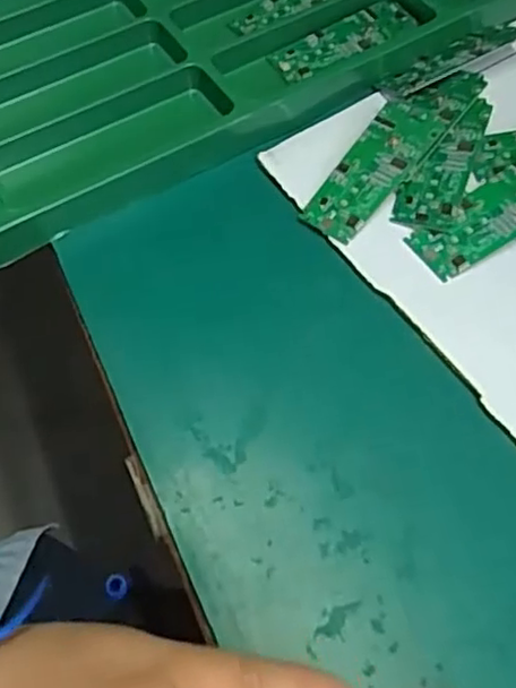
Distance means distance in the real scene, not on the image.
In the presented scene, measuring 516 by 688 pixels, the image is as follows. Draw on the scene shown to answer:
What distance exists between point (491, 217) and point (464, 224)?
11 mm

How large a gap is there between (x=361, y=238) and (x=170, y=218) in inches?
3.19

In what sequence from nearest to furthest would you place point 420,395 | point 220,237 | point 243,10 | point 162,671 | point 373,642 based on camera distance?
point 162,671 → point 373,642 → point 420,395 → point 220,237 → point 243,10

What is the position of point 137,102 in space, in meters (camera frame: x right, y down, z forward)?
(-0.056, -0.114, 0.321)

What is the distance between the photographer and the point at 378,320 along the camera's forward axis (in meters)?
0.284

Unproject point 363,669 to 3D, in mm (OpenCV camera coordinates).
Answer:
(30, 92, 232)

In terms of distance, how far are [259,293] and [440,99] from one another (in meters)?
0.125

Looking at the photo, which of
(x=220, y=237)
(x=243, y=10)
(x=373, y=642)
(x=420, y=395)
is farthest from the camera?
(x=243, y=10)

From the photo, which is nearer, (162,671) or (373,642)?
(162,671)

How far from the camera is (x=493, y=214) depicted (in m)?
0.296

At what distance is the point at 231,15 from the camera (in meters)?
0.356

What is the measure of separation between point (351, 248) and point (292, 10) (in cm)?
14.6

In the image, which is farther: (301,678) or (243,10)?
(243,10)

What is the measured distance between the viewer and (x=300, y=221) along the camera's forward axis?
0.989ft

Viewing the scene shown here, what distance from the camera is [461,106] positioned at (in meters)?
0.316

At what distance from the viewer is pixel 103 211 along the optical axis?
0.297 metres

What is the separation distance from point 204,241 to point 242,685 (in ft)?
0.538

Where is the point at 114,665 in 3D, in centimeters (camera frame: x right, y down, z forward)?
(-3.7, 7.9, 19.4)

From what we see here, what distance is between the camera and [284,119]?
1.051ft

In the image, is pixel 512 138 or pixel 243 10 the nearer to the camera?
pixel 512 138

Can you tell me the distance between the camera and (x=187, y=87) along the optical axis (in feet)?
1.072

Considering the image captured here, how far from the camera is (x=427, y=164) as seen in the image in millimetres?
305

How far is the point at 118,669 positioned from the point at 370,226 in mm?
185
